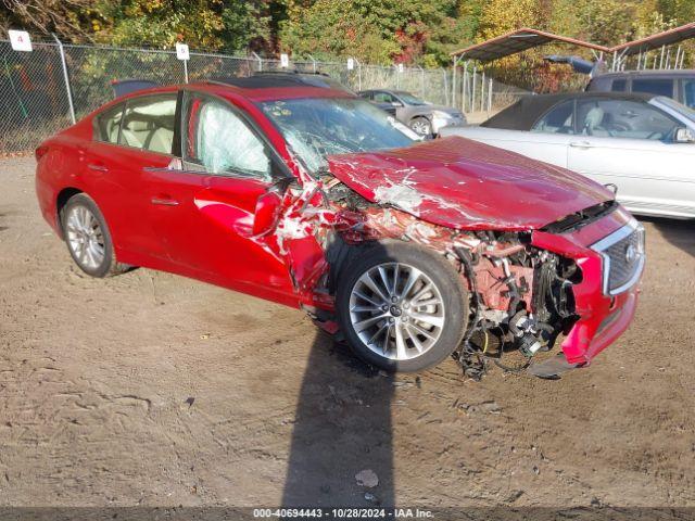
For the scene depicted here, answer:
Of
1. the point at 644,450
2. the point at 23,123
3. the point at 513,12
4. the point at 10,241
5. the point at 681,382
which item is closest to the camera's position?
the point at 644,450

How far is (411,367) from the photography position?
3176 mm

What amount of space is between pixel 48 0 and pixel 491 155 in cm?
1368

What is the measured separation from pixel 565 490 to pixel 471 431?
0.52 m

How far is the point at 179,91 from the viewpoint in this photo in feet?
13.2

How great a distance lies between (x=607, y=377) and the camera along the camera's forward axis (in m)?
3.32

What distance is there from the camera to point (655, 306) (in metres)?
4.33

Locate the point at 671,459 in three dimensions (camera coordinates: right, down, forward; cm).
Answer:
(154, 95, 261)

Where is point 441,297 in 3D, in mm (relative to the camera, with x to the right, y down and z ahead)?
(517, 206, 3014)

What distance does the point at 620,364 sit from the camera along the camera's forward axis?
11.4 feet

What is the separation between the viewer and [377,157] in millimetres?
3471

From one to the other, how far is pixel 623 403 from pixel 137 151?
3703mm

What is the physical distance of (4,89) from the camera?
1185 centimetres

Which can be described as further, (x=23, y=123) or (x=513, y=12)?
(x=513, y=12)

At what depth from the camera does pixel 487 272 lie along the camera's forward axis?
3.02 meters

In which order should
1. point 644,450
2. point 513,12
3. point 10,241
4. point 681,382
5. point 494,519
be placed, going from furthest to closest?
point 513,12 → point 10,241 → point 681,382 → point 644,450 → point 494,519

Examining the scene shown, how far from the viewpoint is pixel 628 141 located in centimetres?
602

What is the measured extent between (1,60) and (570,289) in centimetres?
1309

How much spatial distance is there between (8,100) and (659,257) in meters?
12.9

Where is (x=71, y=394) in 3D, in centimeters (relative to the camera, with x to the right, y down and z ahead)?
(-157, 76, 311)

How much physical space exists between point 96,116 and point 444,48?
31596mm
